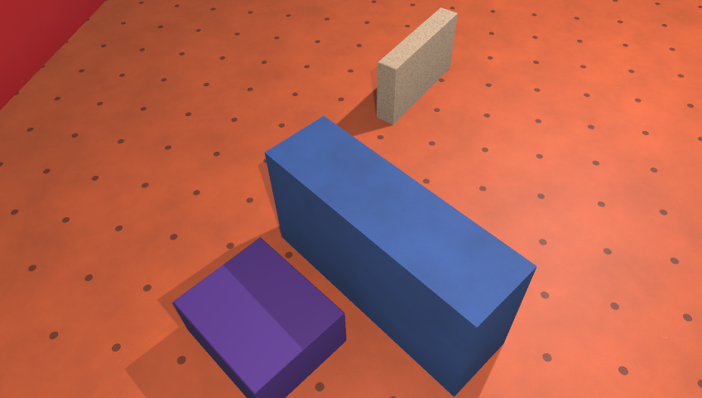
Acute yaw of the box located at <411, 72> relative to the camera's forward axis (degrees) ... 38°
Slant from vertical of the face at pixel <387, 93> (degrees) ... 0°
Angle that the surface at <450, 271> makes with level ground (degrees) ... 0°
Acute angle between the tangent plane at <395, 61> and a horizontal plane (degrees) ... 1°
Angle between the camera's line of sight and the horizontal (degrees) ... 49°
